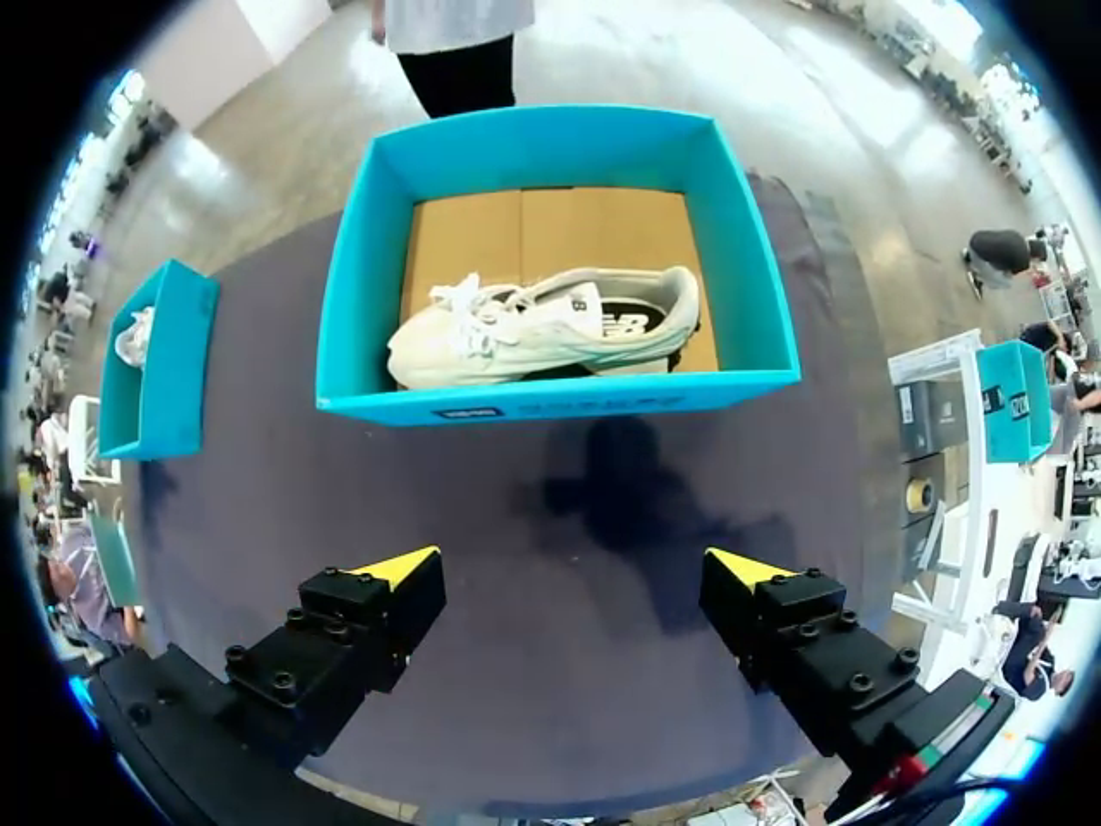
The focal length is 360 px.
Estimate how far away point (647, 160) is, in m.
0.337
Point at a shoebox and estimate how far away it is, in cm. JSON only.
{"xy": [513, 197], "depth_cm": 38.4}
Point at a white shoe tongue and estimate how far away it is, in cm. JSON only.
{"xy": [575, 308], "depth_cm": 27.6}
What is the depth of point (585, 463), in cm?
36.4
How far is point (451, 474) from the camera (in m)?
0.359
